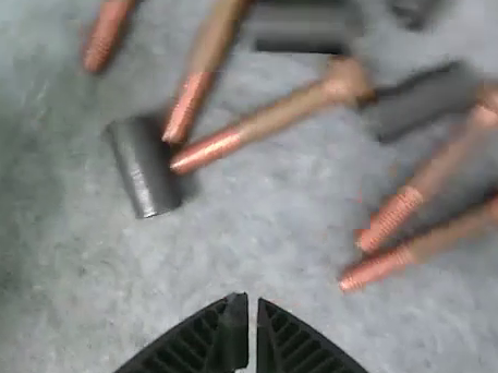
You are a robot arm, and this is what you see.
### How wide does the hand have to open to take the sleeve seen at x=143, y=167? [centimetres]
Approx. 1.8 centimetres

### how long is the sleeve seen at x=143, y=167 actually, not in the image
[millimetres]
Approx. 34 millimetres

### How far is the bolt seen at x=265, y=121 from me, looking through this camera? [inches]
Approx. 6.8 inches

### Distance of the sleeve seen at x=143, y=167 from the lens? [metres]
Approx. 0.171 metres

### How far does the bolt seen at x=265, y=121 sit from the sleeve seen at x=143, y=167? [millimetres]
Approx. 46 millimetres

